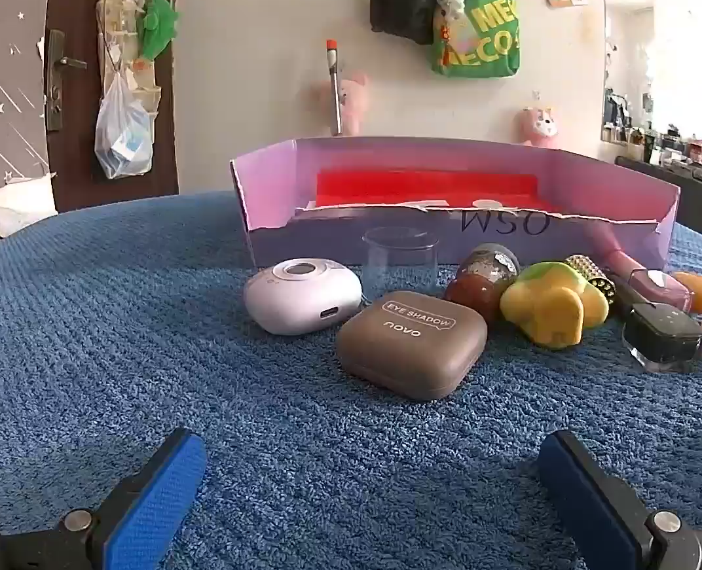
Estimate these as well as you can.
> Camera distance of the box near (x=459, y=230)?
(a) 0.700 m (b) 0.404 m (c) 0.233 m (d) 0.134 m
(c)
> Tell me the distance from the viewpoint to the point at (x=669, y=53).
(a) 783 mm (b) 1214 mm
(b)
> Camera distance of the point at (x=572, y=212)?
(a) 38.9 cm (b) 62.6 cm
(a)
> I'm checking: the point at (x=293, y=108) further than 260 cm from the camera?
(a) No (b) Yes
(a)
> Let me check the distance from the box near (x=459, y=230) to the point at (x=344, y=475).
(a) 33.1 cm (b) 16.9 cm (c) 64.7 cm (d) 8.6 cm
(b)
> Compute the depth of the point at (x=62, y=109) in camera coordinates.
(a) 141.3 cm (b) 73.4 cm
(b)
